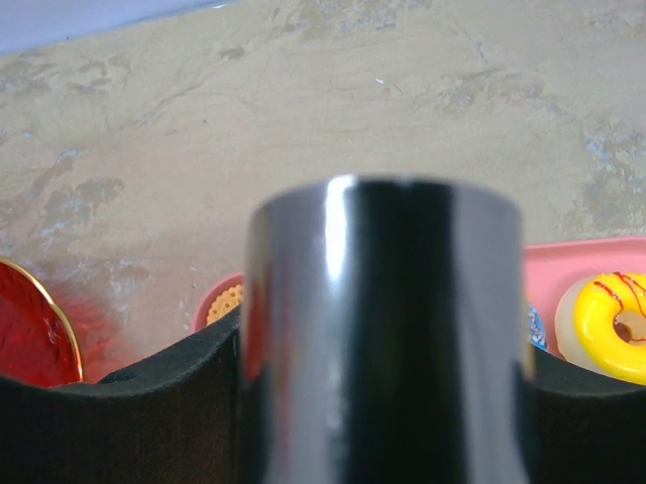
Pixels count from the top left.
Turn this picture upside down. Is the shiny metal cup at x=381, y=292 then on the left or right of the yellow doughnut at x=628, y=323?

right

Would the yellow doughnut at x=628, y=323 need a longer hook than the shiny metal cup at x=381, y=292 to pull it in to the camera?

yes

Relative to the shiny metal cup at x=381, y=292, does the yellow doughnut at x=628, y=323 belong to the background or the foreground of the shot?

the background

Shove the yellow doughnut at x=628, y=323 away from the shiny metal cup at x=381, y=292: does it go right or left in this picture?

right

